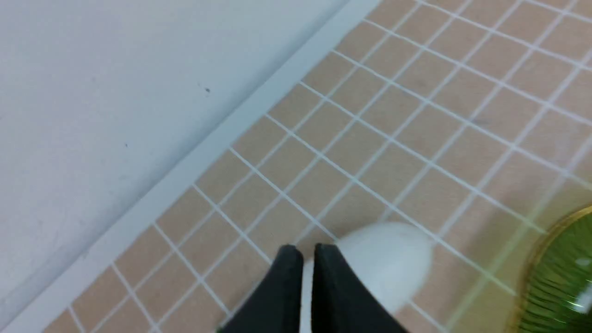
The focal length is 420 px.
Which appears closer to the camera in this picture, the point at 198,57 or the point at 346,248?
the point at 346,248

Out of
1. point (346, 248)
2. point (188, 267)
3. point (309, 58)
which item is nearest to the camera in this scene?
point (346, 248)

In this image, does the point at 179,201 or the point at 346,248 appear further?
the point at 179,201

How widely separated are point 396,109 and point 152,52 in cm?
21.1

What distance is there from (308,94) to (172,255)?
0.196 m

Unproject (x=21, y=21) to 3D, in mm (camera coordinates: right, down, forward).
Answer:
(-164, -89, 248)

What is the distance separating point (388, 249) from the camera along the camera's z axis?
281mm

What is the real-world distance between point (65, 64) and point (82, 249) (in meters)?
0.181

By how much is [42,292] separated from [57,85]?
197 millimetres

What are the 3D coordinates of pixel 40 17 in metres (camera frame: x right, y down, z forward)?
(-0.156, -0.094, 0.254)

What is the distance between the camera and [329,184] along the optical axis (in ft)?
1.165

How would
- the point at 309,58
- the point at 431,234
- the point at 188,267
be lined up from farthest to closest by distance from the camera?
1. the point at 309,58
2. the point at 188,267
3. the point at 431,234

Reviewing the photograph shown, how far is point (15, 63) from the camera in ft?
0.846

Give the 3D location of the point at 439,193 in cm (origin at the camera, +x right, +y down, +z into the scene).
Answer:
(11.0, 1.7, 32.7)

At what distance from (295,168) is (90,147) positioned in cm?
16.8

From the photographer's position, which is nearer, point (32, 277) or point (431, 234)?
point (431, 234)

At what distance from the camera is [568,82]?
13.65 inches

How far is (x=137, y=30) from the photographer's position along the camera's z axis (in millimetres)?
306

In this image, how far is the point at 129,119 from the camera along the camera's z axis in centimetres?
34.9

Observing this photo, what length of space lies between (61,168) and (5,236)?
67mm

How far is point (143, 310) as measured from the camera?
341 mm

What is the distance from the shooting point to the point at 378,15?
0.435 m

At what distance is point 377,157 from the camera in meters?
0.356
